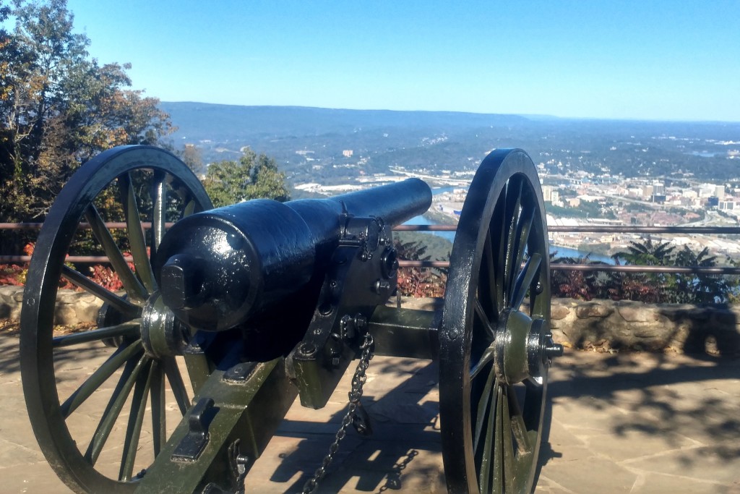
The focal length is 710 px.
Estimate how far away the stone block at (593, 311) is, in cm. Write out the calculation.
Edges: (576, 311), (613, 309)
Physical span ≈ 28.8 cm
Apparent span = √((613 - 576)² + (311 - 309)²) = 37 px
Depth = focal length · physical span / apparent span = 710 · 28.8 / 37 = 552.6 cm
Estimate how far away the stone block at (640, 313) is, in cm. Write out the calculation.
Edges: (616, 310), (657, 313)
Physical span ≈ 30.7 cm
Apparent span = √((657 - 616)² + (313 - 310)²) = 41 px
Depth = focal length · physical span / apparent span = 710 · 30.7 / 41 = 531.6 cm
